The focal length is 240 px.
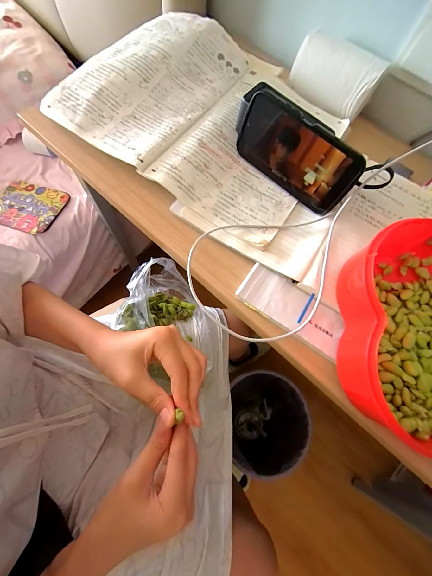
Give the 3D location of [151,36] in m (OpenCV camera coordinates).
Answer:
(-0.105, -0.408, 0.385)

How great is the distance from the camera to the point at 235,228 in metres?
0.317

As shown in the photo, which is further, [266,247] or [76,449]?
[76,449]

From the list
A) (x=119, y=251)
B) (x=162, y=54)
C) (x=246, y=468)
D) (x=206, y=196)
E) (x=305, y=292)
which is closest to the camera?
(x=305, y=292)

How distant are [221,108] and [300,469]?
3.859ft

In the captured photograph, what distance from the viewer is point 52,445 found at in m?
0.330

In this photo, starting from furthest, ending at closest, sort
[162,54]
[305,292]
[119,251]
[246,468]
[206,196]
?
[119,251], [246,468], [162,54], [206,196], [305,292]

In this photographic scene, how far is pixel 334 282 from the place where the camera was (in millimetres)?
293

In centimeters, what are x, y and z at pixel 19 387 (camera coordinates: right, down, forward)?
(-22.8, 11.5, 27.5)

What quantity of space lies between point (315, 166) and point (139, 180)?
23.6 centimetres

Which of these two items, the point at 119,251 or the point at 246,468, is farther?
the point at 119,251

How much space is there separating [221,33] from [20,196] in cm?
58.1

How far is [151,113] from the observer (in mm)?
356

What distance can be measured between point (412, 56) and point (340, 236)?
31.2 cm

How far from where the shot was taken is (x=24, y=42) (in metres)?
0.650

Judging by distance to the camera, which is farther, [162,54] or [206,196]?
[162,54]

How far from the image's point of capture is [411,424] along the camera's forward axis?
226 millimetres

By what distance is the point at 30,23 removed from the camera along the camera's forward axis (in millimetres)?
668

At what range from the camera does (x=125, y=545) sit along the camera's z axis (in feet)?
0.613

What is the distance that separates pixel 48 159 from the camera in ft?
2.185

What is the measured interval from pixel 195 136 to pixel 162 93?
3.78 inches

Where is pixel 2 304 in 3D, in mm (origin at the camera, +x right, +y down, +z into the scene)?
(-244, 19, 271)

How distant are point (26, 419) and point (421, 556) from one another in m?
1.328
